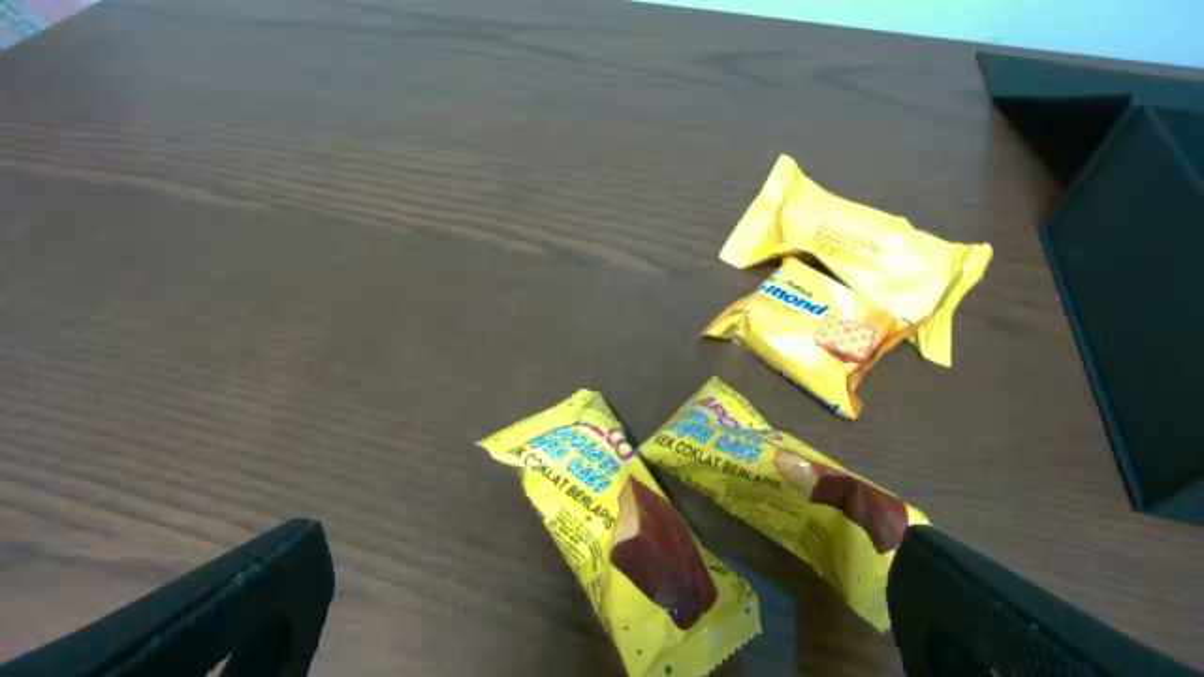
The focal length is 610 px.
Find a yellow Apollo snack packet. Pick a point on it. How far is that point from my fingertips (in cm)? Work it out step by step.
Where the fingertips would meet: at (600, 555), depth ≈ 9.5 cm
Yellow Apollo snack packet: at (909, 269), depth ≈ 27.9 cm
Ahead = object depth - fingertip depth = 27.9 - 9.5 = 18.4 cm
Right of the fingertips ≈ 14.0 cm
Down from the fingertips ≈ -6.5 cm
Total distance = sqrt(ahead^2 + right^2 + down^2) = sqrt(18.4^2 + 14.0^2 + (-6.5)^2) = 24.0 cm
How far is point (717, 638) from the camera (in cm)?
17.5
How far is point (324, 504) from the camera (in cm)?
22.7
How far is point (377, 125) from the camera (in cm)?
40.0
